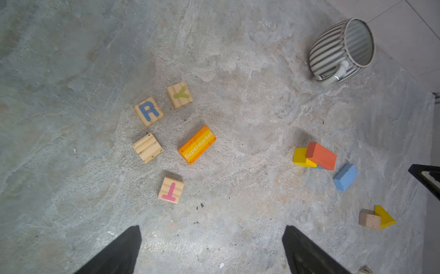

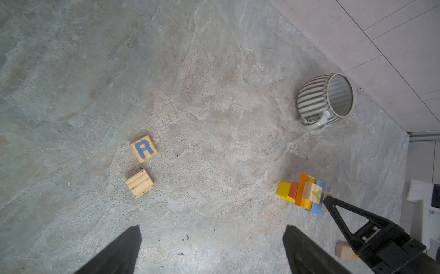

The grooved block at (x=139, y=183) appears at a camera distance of 23 centimeters.
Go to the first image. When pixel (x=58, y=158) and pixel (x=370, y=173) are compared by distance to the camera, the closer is pixel (x=58, y=158).
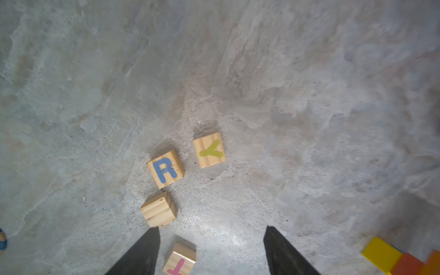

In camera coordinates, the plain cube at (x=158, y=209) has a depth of 17 centimeters.
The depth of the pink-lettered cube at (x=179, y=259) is 18 centimeters.
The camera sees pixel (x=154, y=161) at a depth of 16 centimeters.
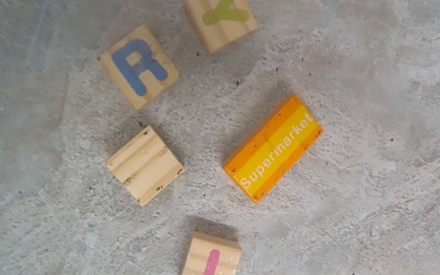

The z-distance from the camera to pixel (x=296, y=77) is 21 centimeters.
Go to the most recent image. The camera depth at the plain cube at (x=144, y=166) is 19 centimeters.
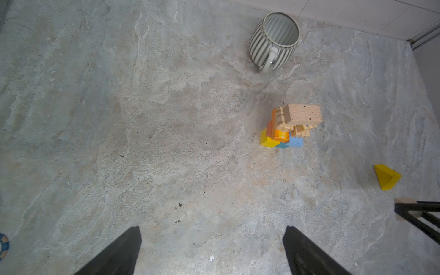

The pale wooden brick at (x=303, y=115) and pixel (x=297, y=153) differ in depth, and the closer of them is the pale wooden brick at (x=303, y=115).
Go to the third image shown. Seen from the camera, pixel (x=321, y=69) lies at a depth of 17 centimeters.
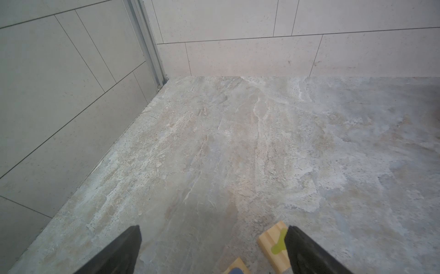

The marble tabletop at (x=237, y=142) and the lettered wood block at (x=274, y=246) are 14 centimeters apart.
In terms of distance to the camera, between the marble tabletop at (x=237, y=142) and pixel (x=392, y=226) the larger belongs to the marble tabletop at (x=237, y=142).
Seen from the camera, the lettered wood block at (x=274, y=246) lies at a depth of 14 centimeters.
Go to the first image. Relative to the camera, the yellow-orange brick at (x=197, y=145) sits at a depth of 24 centimeters.
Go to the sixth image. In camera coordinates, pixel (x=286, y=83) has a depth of 34 centimeters.
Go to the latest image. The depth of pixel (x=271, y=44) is 35 centimeters.
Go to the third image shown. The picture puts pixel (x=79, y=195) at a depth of 18 centimeters.
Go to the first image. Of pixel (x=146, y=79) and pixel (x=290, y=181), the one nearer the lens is pixel (x=146, y=79).
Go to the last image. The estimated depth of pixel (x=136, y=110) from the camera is 40 centimeters.
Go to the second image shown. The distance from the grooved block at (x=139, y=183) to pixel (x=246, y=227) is 22 centimeters.
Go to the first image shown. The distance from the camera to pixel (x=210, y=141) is 25 centimeters.
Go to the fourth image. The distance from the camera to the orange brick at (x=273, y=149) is 19 centimeters.
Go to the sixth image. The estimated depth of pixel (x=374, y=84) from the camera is 31 centimeters.
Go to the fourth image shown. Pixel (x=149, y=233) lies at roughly 20 centimeters from the camera.
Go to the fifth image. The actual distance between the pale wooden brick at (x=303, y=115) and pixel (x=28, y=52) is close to 52 centimeters.
